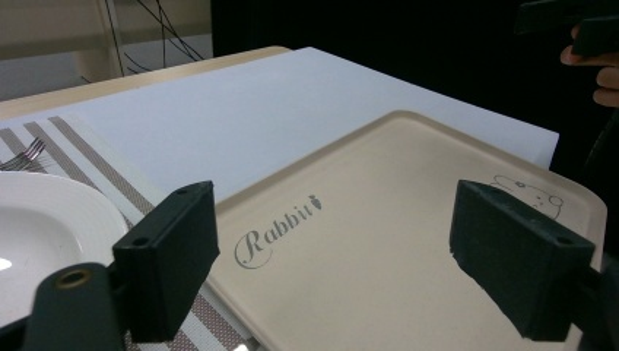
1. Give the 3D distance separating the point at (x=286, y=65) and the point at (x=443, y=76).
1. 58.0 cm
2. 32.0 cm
1. 58.0 cm
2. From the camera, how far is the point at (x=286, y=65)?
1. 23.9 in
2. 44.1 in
1. 23.9 in
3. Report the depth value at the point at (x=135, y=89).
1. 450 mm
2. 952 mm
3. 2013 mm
1. 450 mm
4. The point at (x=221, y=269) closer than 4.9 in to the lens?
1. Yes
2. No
2. No
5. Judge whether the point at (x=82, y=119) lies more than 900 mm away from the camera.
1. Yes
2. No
2. No
